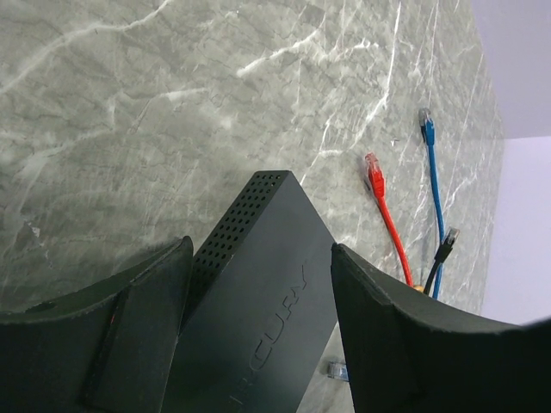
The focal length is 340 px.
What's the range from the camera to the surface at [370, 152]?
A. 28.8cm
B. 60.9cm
A
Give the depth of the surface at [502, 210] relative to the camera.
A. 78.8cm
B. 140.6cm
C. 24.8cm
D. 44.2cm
A
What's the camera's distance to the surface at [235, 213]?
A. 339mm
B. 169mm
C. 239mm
B
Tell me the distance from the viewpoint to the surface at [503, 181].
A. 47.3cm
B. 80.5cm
B
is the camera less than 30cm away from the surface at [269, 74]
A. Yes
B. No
A
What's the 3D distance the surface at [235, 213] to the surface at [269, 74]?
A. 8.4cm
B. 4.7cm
A
